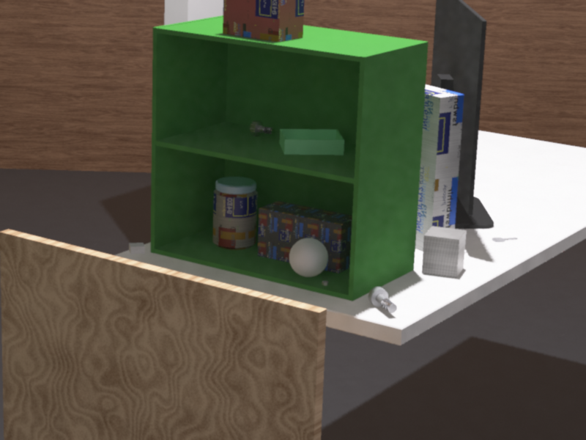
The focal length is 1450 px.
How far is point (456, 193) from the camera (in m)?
2.679
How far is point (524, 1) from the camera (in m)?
5.799
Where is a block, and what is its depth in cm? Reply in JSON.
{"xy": [137, 248], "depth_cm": 260.9}
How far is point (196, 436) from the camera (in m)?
2.214
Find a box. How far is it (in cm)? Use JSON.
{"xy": [301, 225], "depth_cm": 253.5}
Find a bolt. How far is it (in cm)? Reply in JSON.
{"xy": [381, 299], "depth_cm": 235.7}
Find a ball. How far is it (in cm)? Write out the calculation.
Pixel: (308, 257)
Opposite edges: (295, 244), (322, 271)
Apparent size = √((322 - 295)² + (271 - 244)²) = 38 px
True size ≈ 6.5 cm
Depth = focal length × true size / apparent size = 1450 × 6.5 / 38 = 248.0 cm
